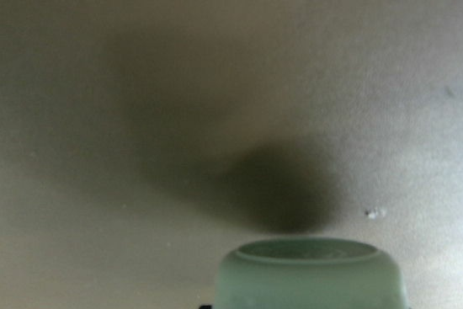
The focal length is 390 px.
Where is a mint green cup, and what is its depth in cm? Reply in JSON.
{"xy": [286, 274], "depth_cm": 9.9}
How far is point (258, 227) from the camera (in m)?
0.142
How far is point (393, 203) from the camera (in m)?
0.128
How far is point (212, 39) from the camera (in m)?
0.076
